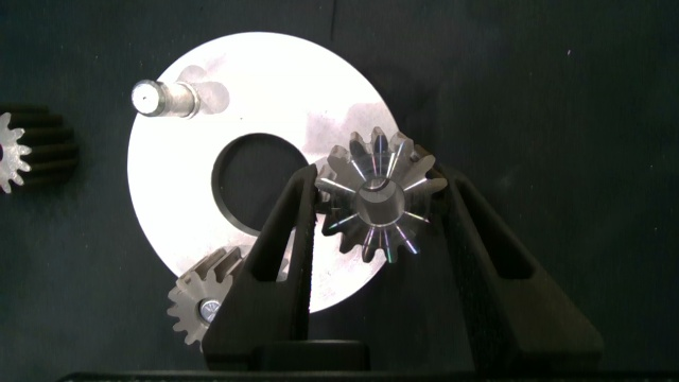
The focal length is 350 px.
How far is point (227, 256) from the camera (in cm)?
15.9
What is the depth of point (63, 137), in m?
0.169
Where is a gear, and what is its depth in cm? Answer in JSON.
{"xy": [376, 187], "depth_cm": 10.5}
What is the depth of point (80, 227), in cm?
18.4
